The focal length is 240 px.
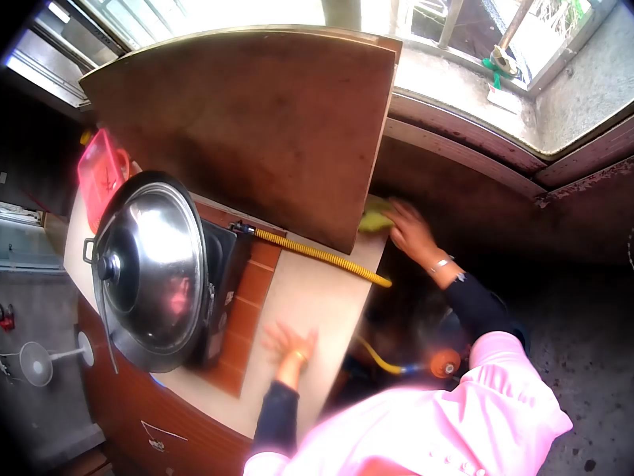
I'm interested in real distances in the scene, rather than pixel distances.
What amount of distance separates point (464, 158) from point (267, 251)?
1.529 ft

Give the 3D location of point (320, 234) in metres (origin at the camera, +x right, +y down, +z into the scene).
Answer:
(0.009, -0.007, 0.548)

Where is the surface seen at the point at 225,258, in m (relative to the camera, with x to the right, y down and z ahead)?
(-0.192, 0.041, 0.484)

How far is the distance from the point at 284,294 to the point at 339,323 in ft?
0.484

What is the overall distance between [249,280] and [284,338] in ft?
0.547

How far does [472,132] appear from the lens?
232mm

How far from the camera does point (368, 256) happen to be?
0.567 metres

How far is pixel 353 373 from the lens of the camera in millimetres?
1058

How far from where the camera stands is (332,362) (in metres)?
0.522

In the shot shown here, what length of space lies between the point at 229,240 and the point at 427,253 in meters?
0.398

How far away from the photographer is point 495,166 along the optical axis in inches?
10.14

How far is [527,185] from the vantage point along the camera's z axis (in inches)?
9.81

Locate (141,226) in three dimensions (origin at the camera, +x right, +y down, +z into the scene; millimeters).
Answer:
(-367, -26, 411)

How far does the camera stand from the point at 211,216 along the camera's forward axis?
2.034 ft

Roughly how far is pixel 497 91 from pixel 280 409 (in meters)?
0.711

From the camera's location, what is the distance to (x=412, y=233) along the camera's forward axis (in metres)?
0.441

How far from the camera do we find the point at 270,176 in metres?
0.394
